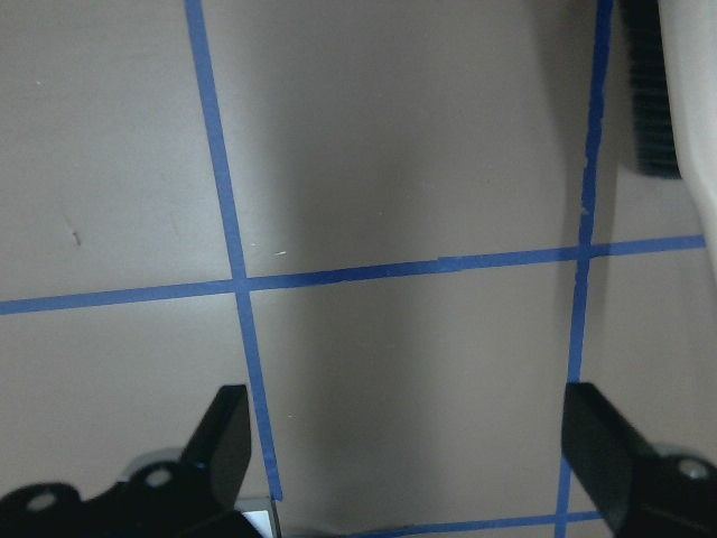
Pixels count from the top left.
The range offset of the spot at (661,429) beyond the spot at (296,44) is 114 mm.
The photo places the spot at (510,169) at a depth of 344 mm.
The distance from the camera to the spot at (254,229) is 349 mm.
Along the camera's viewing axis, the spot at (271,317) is 374 mm out.
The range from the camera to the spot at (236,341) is 379 mm.
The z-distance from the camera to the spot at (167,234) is 348 mm.
